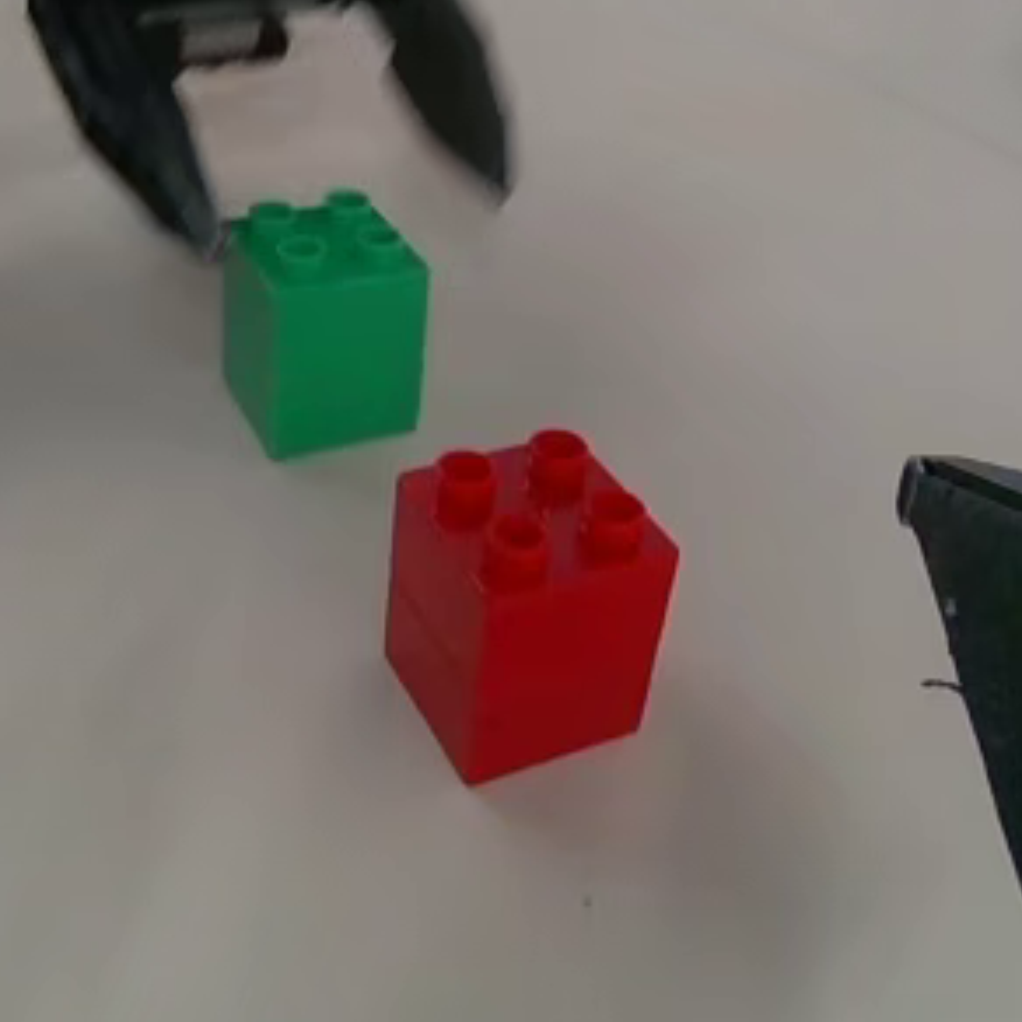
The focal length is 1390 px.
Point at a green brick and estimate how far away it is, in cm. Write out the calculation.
Pixel: (323, 288)
Edges: (327, 201), (327, 449)
Size in the image = 449 - 201 = 248 px
Actual size ≈ 4.9 cm
Depth = focal length * actual size / size in the image = 1390 * 4.9 / 248 = 27.5 cm
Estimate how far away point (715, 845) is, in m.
0.20
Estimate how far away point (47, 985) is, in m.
0.18
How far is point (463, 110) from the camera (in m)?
0.32
